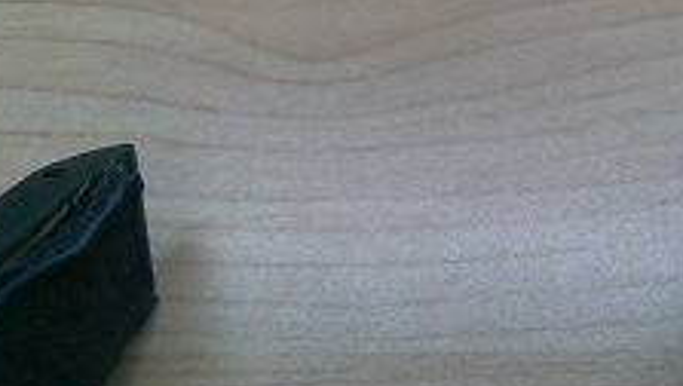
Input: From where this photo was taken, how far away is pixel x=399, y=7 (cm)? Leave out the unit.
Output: 14.3
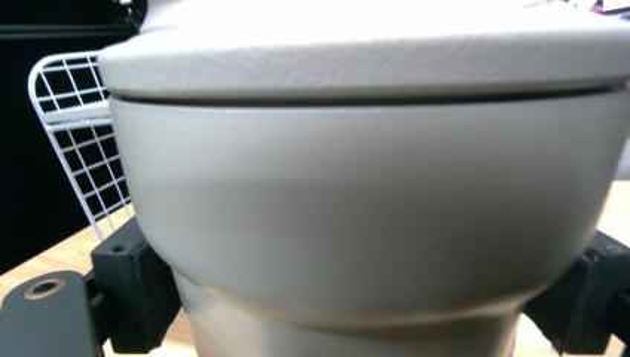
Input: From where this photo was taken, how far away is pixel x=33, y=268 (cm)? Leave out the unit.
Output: 44.3
